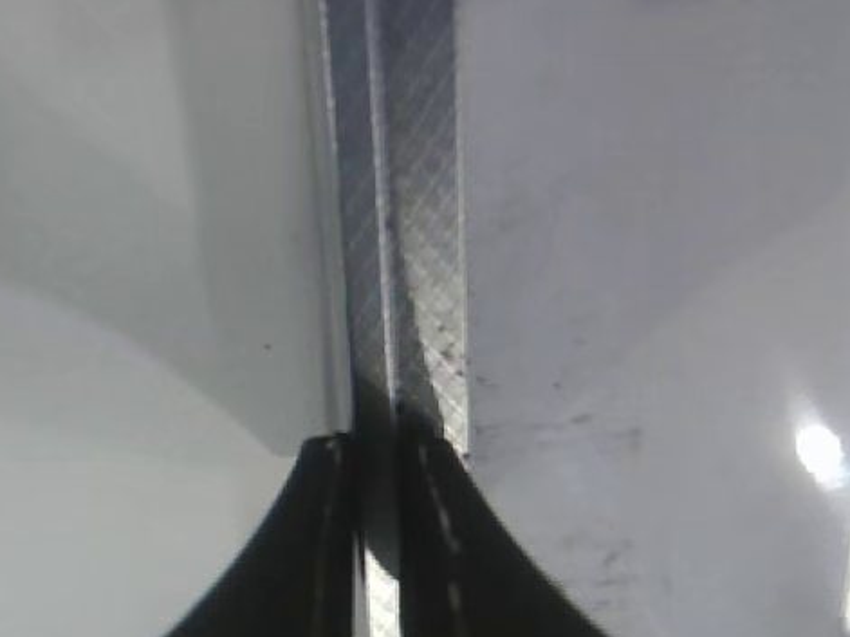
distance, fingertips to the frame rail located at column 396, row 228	1.6 in
